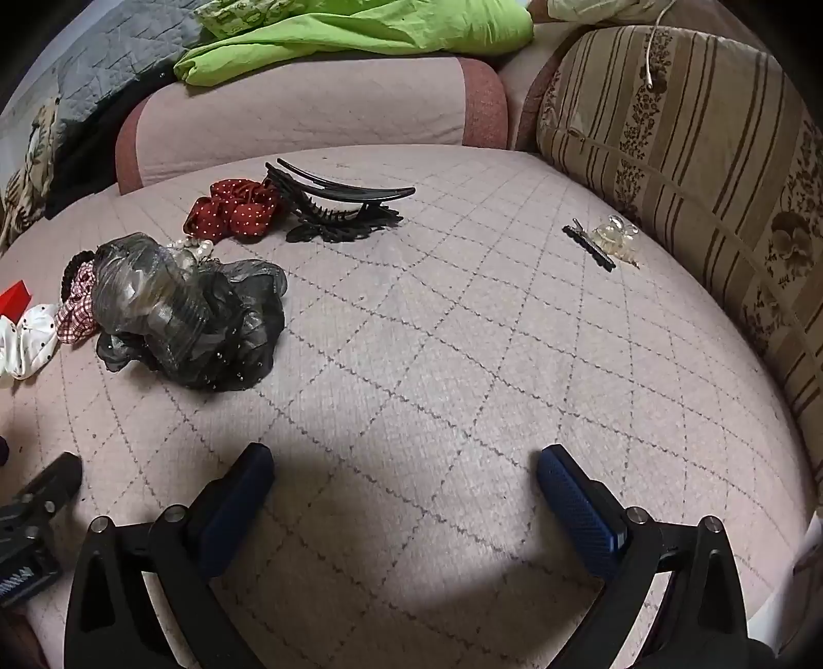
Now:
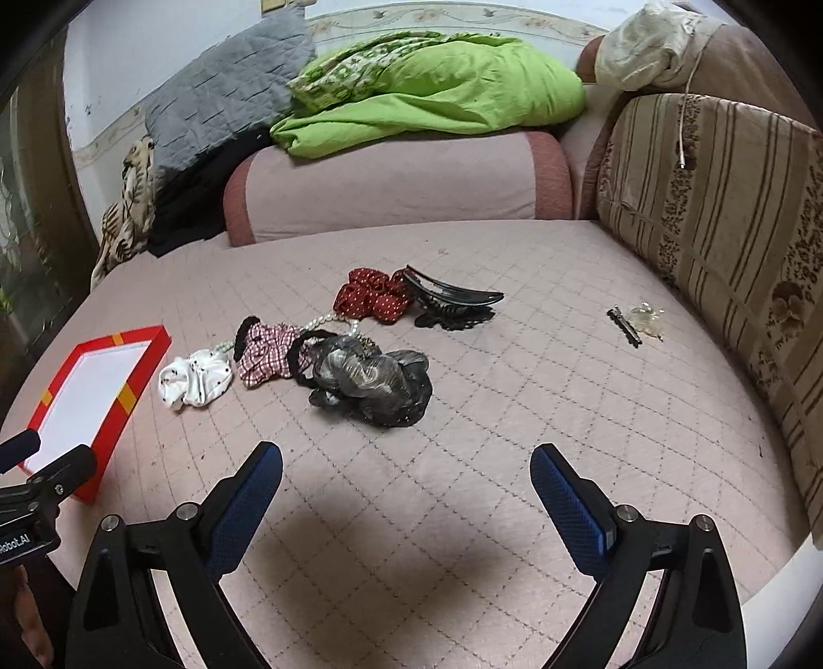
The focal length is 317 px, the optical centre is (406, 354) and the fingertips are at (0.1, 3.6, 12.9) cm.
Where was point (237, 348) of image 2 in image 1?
[65, 294]
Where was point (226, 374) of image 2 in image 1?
[50, 332]
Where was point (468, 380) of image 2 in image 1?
[355, 306]
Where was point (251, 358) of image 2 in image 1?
[68, 304]
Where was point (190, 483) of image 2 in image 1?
out of view
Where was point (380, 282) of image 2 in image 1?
[247, 191]
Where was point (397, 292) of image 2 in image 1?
[263, 197]
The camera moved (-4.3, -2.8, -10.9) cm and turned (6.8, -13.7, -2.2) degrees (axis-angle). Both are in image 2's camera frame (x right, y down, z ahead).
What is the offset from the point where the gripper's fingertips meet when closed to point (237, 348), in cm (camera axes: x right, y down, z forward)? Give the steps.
In image 1: (65, 294)
Lens distortion: too large to triangulate
Estimated depth ≈ 29.4 cm
Right of the camera ≈ -17.4 cm
Down from the camera ≈ -0.7 cm
From the fingertips = (right, down, depth) - fingertips = (-17.4, -0.7, 29.4) - (0.1, 3.6, 12.9) = (-17.5, -4.3, 16.5) cm
Would closing now pinch that exact spot? no
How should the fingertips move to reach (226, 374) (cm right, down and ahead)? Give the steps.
In image 1: (50, 332)
Lens distortion: too large to triangulate
Estimated depth ≈ 28.3 cm
Right of the camera ≈ -18.2 cm
Down from the camera ≈ 2.0 cm
From the fingertips = (right, down, depth) - fingertips = (-18.2, 2.0, 28.3) - (0.1, 3.6, 12.9) = (-18.3, -1.6, 15.4) cm
Would closing now pinch that exact spot? no
